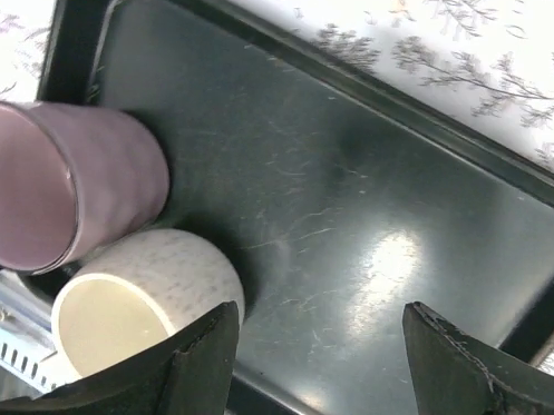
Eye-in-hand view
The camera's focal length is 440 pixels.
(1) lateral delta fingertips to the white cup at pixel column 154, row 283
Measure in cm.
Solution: Left 9 cm
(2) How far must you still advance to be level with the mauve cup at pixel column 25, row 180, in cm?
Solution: 12 cm
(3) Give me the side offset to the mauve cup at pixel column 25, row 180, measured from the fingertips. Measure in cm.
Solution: Left 18 cm
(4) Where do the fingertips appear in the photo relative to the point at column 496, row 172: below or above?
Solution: Below
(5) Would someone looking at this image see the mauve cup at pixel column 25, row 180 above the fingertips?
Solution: Yes
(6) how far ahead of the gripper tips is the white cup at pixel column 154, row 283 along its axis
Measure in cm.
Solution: 5 cm
